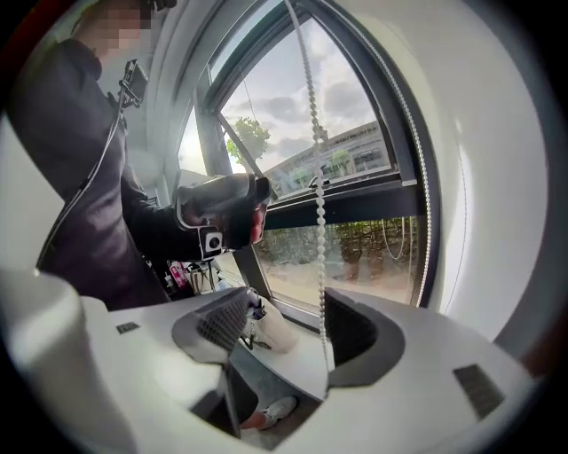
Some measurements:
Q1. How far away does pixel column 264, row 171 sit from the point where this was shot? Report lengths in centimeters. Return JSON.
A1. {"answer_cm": 89}

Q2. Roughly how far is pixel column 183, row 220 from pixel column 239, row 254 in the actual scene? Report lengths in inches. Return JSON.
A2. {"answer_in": 28}

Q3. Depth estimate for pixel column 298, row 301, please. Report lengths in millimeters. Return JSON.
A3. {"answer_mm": 902}

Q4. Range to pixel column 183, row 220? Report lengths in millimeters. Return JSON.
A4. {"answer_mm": 164}

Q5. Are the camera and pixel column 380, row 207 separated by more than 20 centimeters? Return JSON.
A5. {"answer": true}

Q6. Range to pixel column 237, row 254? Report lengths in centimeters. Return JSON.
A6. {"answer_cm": 83}

